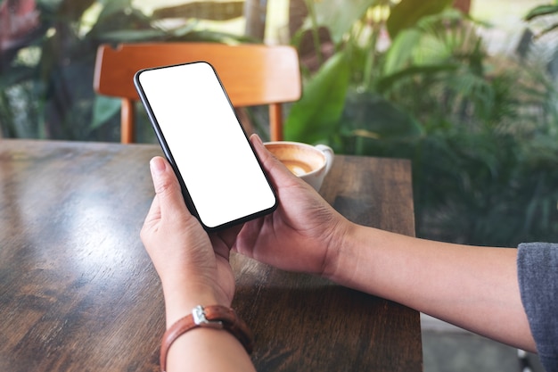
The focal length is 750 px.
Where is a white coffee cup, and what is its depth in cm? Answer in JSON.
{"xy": [304, 160], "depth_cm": 81.8}
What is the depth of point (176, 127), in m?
0.712
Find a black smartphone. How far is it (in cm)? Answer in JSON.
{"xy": [205, 144], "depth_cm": 71.9}
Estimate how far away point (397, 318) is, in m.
0.642
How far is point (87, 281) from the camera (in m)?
0.686
